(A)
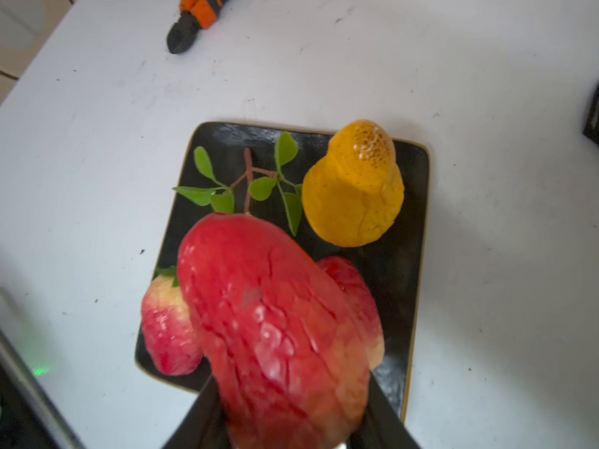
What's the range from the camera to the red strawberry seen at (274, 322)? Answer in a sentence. The red strawberry seen at (274, 322) is at a depth of 6.3 cm.
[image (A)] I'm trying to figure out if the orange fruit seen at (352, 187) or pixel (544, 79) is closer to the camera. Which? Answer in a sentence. Out of the orange fruit seen at (352, 187) and pixel (544, 79), closest to the camera is the orange fruit seen at (352, 187).
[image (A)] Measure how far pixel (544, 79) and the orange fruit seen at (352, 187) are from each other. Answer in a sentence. The distance of pixel (544, 79) from the orange fruit seen at (352, 187) is about 19.7 cm.
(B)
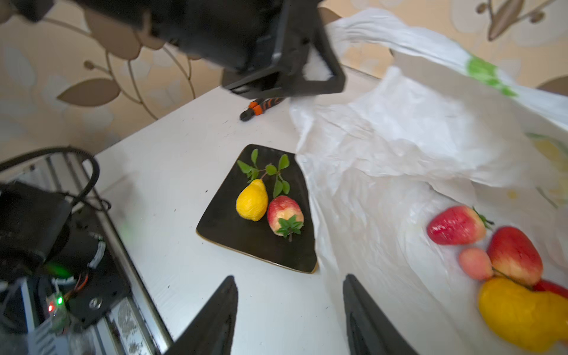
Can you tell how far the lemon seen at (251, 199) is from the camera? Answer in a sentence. The camera sees the lemon seen at (251, 199) at a depth of 30.7 cm.
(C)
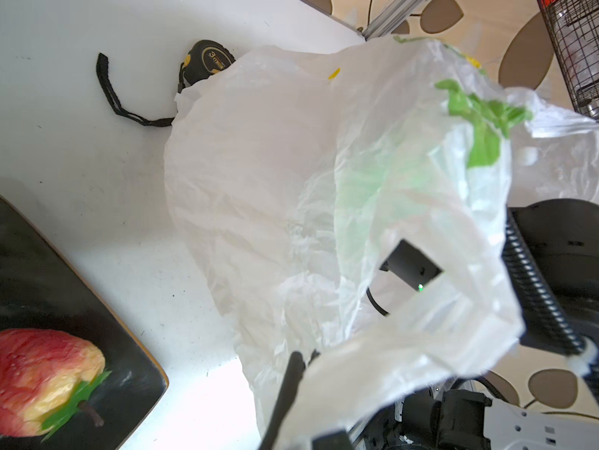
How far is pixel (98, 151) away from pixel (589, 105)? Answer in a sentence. The direct distance between pixel (98, 151) and pixel (589, 105) works out to 63.1 cm.
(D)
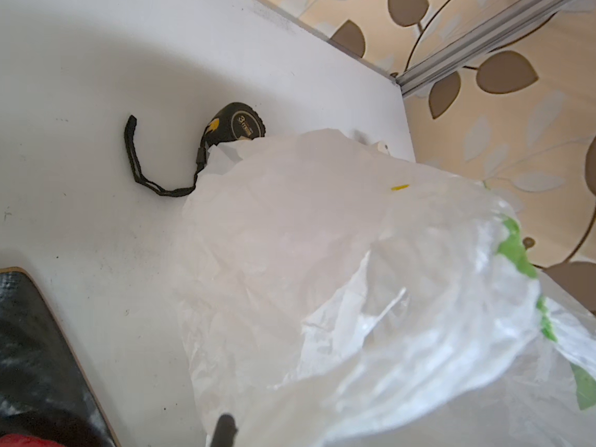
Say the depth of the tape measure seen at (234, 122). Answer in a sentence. Measured from the camera, the tape measure seen at (234, 122) is 35.1 cm away.
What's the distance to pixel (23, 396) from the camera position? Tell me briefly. Along the camera's viewing axis, pixel (23, 396) is 18.9 cm out.
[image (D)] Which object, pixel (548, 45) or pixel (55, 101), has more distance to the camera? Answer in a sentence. Of pixel (548, 45) and pixel (55, 101), the more distant from the viewpoint is pixel (548, 45).
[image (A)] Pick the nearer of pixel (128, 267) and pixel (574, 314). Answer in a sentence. Of pixel (128, 267) and pixel (574, 314), the one in front from the camera's view is pixel (574, 314).
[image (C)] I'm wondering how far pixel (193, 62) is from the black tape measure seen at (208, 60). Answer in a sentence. The distance from the black tape measure seen at (208, 60) to pixel (193, 62) is 1.7 cm.
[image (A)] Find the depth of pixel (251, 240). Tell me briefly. Pixel (251, 240) appears at a camera distance of 7.5 cm.
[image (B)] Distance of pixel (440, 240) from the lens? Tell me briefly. The camera sees pixel (440, 240) at a depth of 30.7 cm.
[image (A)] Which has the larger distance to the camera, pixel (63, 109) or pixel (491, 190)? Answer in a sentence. Of pixel (63, 109) and pixel (491, 190), the one with the larger depth is pixel (63, 109).
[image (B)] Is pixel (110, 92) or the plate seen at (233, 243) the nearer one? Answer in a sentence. When pixel (110, 92) and the plate seen at (233, 243) are compared by distance to the camera, the closer is the plate seen at (233, 243).
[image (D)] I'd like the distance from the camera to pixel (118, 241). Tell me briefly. The distance from the camera to pixel (118, 241) is 26.9 cm.
